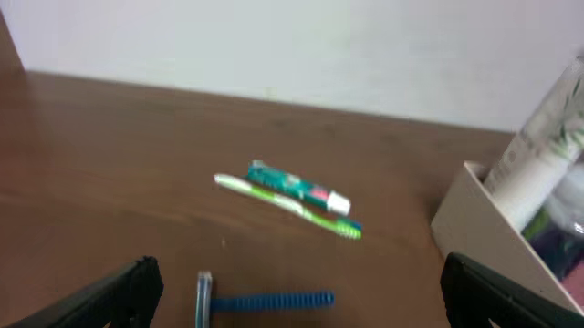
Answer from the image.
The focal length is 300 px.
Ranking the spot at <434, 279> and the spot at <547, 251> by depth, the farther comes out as the spot at <434, 279>.
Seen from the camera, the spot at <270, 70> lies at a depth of 22.7 inches.
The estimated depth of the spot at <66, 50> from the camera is 22.6 inches.
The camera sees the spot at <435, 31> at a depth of 20.5 inches.
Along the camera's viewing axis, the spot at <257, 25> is 20.9 inches out.
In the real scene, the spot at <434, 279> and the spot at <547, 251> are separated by 3.8 inches, point to point.
